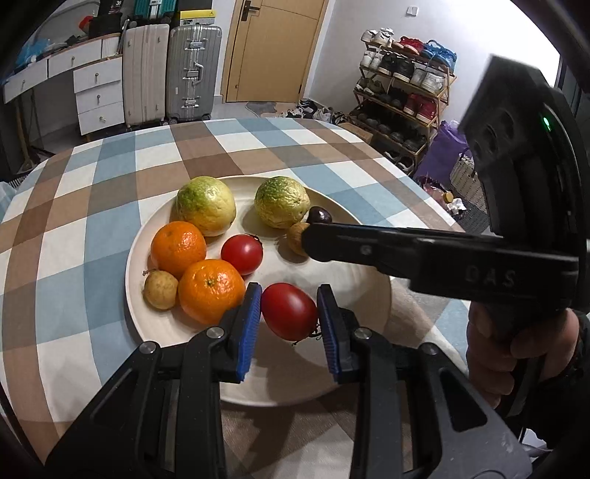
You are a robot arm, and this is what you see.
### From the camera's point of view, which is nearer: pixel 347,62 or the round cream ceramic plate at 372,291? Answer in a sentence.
Between pixel 347,62 and the round cream ceramic plate at 372,291, the one that comes first in depth is the round cream ceramic plate at 372,291.

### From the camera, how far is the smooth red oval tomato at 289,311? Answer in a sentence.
In this image, the depth of the smooth red oval tomato at 289,311 is roughly 0.105 m.

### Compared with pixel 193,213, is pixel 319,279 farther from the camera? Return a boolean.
True

